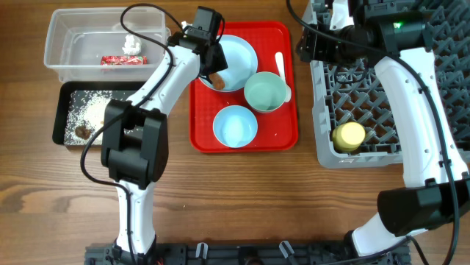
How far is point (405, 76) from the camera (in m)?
0.439
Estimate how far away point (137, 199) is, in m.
0.578
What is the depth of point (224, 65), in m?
0.831
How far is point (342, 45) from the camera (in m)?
0.579
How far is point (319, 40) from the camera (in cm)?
61.5
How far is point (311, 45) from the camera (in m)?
0.633
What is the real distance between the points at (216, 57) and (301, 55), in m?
0.259
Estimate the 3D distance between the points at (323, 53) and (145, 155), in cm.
36.8
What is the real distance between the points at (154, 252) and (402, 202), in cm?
49.2
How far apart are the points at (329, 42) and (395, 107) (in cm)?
20.0
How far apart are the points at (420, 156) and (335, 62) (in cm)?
26.6
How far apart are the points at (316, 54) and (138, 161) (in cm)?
36.6
